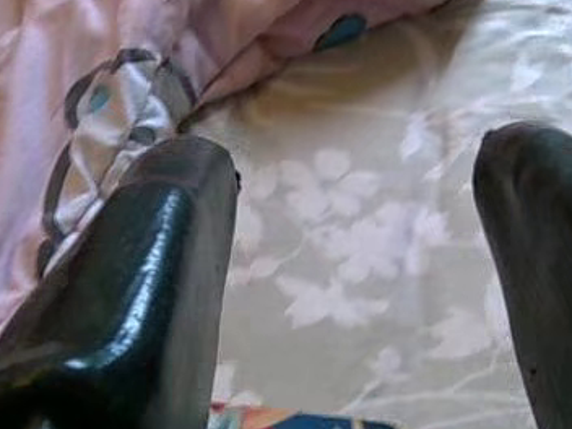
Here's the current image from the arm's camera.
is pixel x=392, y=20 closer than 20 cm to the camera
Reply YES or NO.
NO
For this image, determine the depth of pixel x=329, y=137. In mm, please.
Somewhere near 506 mm.
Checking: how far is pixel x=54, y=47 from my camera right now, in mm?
Around 501 mm.
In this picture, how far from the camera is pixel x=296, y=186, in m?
Roughly 0.478 m.
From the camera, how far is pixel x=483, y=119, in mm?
It's roughly 501 mm from the lens.
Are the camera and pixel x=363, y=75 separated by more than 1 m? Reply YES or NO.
NO
